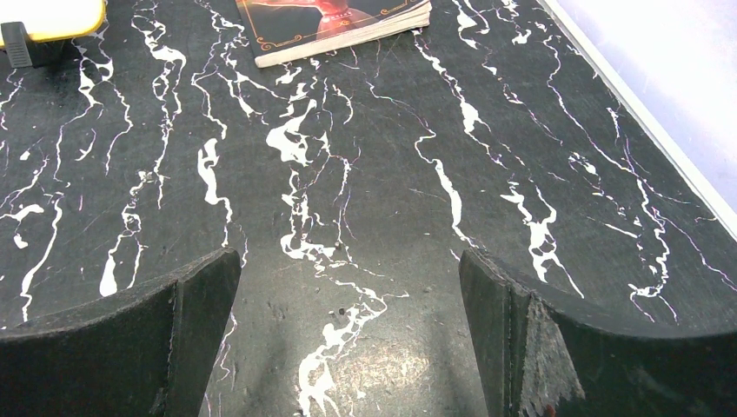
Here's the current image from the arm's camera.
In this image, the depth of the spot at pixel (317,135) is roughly 0.25 m.
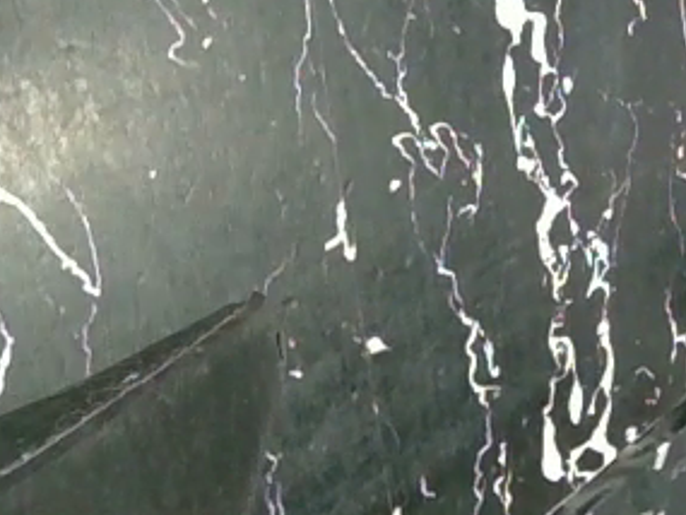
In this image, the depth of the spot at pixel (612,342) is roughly 0.36 m.
